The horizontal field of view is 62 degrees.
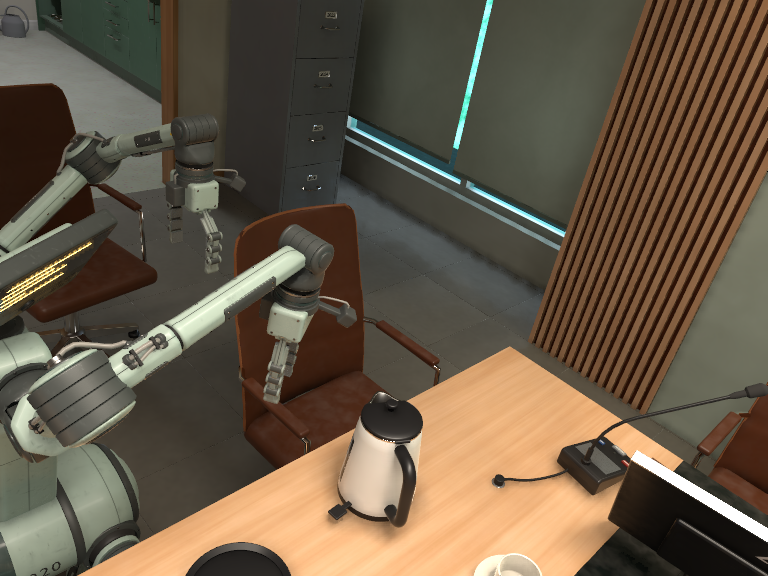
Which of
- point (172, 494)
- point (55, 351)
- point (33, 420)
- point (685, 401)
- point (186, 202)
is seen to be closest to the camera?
point (33, 420)

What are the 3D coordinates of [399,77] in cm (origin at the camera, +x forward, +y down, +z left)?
(403.2, -132.9, -9.8)

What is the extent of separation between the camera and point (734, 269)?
8.119 feet

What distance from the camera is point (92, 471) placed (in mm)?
1332

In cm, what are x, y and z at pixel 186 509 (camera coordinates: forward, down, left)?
(207.0, 71.8, 64.0)

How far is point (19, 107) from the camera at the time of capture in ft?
7.69

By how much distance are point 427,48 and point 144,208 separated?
194.1cm

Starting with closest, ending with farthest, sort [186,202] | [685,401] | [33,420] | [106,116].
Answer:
[33,420] → [186,202] → [685,401] → [106,116]

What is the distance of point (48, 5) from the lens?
270.18 inches

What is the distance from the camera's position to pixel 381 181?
4531mm

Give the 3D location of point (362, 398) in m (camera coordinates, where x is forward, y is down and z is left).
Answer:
(2.008, 0.348, 0.068)

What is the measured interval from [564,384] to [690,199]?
122.8 cm

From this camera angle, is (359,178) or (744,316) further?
(359,178)

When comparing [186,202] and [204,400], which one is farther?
[204,400]

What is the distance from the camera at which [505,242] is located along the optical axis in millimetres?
3888

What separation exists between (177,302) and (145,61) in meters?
3.22

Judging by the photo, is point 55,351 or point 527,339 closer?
point 55,351

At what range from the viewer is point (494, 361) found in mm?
1760

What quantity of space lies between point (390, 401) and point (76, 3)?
251.55 inches

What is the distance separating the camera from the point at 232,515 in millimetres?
1194

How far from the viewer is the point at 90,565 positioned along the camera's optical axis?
1.31 m

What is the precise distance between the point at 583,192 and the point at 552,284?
477mm

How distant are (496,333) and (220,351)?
1.38 m
